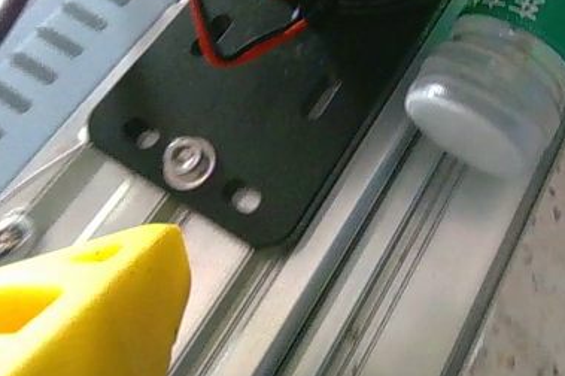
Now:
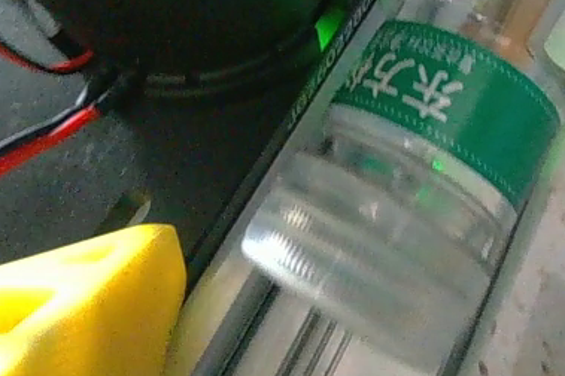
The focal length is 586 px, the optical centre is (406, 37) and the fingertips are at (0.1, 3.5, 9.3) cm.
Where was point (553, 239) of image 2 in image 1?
out of view
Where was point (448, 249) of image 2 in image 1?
[538, 91]
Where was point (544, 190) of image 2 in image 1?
out of view
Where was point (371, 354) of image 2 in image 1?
[481, 176]
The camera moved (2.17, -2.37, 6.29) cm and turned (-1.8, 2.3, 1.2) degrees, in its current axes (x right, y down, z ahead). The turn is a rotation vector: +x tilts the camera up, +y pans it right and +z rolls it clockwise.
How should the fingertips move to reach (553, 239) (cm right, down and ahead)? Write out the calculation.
Match in image 1: out of view, so can't triangulate
Depth ~ 12.0 cm
Right of the camera = (x - centre x) * depth / focal length = (553 - 406) * 12.0 / 586 = 3.0 cm
Down from the camera = (y - centre y) * depth / focal length = (239 - 37) * 12.0 / 586 = 4.1 cm
From the fingertips = (right, down, depth) - fingertips = (3.0, 4.1, 12.0) - (0.1, 3.5, 9.3) = (2.9, 0.6, 2.7) cm
Between the fingers? no
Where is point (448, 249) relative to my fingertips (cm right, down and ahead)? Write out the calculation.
Match in image 1: (538, 91)
Lens distortion: small
Without the rotation = (538, 91) rotated by (1.8, -2.3, -1.2) degrees = (514, 70)
Shift in y = 70 - 249 = -179 px
Pixels from centre = 70 - 37 = 33 px
Depth = (focal length * move down - pixels from centre * move ahead) / shift = (586 * (-2.37) - 33 * 6.29) / (-179) = (-1388.82 - 207.57) / (-179) = -1596.39 / (-179) = 8.9 cm
Right of the camera = (x - centre x) * depth / focal length = (448 - 406) * 8.9 / 586 = 0.6 cm
Down from the camera = (y - centre y) * depth / focal length = (249 - 37) * 8.9 / 586 = 3.2 cm
From the fingertips = (right, down, depth) - fingertips = (0.6, 3.2, 8.9) - (0.1, 3.5, 9.3) = (0.5, -0.3, -0.4) cm
Between the fingers? yes
